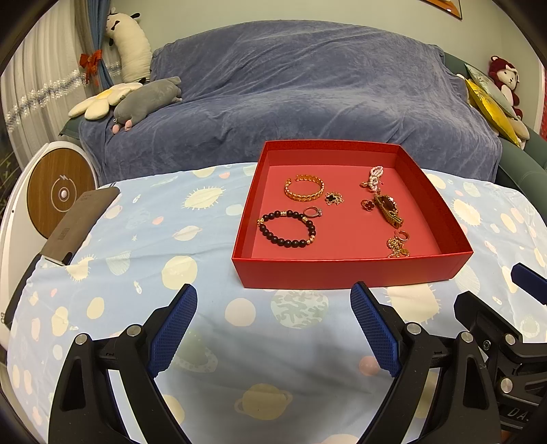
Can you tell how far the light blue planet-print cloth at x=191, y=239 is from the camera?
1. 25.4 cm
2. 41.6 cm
1. 25.4 cm

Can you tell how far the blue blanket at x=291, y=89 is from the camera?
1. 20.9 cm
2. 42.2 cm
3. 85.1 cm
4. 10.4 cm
3. 85.1 cm

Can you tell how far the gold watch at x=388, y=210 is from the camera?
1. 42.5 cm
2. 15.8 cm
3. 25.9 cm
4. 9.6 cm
3. 25.9 cm

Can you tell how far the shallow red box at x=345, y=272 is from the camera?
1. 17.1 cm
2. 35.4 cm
1. 17.1 cm

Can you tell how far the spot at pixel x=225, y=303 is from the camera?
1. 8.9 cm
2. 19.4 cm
2. 19.4 cm

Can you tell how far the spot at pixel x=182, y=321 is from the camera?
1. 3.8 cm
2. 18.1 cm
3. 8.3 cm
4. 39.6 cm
3. 8.3 cm

